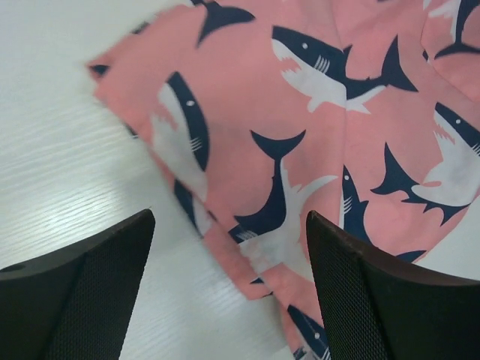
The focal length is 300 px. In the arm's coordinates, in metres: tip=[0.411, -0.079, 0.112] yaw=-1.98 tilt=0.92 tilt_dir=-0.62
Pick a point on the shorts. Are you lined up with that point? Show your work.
Shorts: at (300, 135)
Spot straight below the gripper: (203, 204)
Gap right in the image ~ 0.075 m
Gap up in the image ~ 0.056 m
Image right, in the arm's axes = (cos(yaw), sin(yaw)) = (cos(-1.98), sin(-1.98)) = (-0.398, -0.917)
Image up, in the arm's axes = (-sin(yaw), cos(yaw)) = (0.917, -0.398)
Move = gap right * image right + gap up * image up = 0.075 * (-0.398, -0.917) + 0.056 * (0.917, -0.398) = (0.022, -0.091) m
Target = tip + move = (0.411, -0.079) + (0.022, -0.091) = (0.433, -0.170) m
Distance to move = sqrt(0.022**2 + (-0.091)**2) = 0.094 m
Lined up (within 0.02 m)? 0.094 >= 0.02, so no
